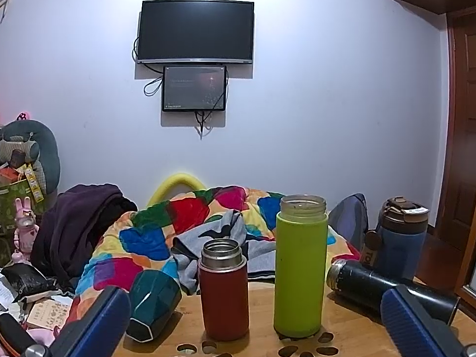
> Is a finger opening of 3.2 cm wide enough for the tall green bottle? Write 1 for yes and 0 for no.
0
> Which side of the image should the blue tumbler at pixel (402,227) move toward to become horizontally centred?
left
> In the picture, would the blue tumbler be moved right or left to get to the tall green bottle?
left
